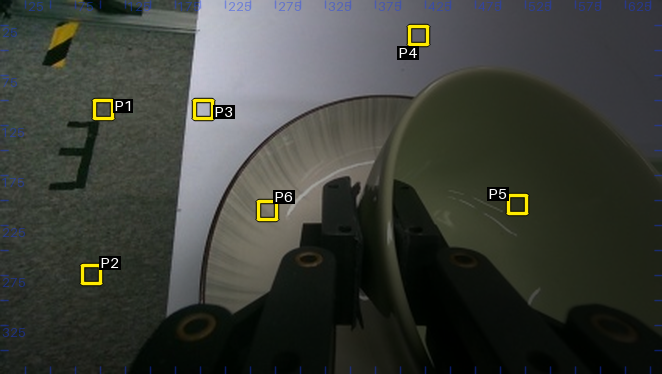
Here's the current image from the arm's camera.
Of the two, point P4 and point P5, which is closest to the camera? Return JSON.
{"value": "point P5"}

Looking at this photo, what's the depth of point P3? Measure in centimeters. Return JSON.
{"value_cm": 17.9}

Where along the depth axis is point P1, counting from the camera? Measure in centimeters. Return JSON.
{"value_cm": 81.8}

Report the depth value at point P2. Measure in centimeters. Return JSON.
{"value_cm": 64.7}

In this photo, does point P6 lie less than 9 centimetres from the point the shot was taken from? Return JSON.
{"value": false}

